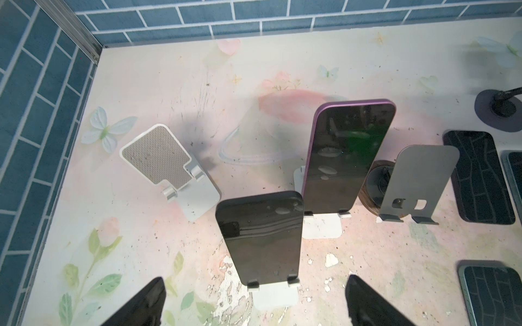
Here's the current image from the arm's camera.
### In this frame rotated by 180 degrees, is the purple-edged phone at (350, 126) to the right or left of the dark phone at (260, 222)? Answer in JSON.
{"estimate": "left"}

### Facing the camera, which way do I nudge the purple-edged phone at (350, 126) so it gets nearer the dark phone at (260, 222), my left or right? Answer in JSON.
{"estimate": "right"}

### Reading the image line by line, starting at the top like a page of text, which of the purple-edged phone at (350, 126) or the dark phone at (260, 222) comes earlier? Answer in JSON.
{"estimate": "the purple-edged phone"}

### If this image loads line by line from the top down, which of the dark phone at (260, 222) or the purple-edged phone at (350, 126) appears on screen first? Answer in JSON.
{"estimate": "the purple-edged phone"}

